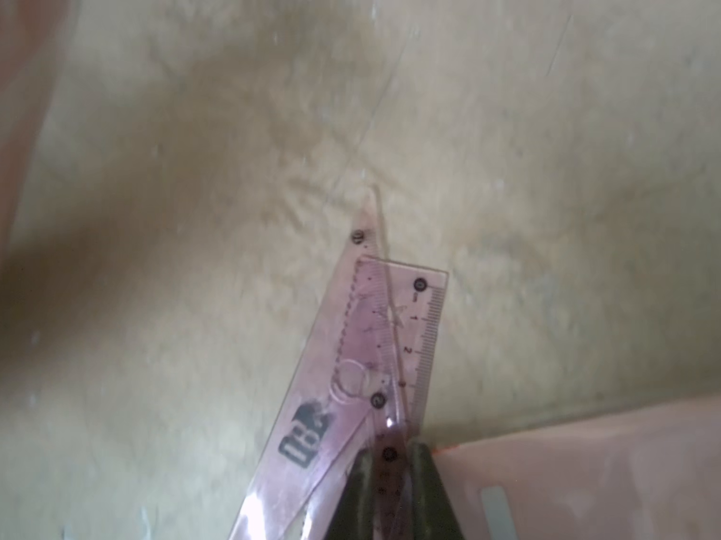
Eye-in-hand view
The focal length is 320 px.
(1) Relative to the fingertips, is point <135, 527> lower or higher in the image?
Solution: lower
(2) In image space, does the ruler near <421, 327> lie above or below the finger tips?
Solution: above
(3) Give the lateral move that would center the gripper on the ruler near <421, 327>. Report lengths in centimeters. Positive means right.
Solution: 0.9
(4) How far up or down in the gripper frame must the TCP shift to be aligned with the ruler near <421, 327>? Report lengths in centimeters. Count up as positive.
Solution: 3.3
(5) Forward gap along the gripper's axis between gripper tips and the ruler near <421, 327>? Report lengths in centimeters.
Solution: 2.1
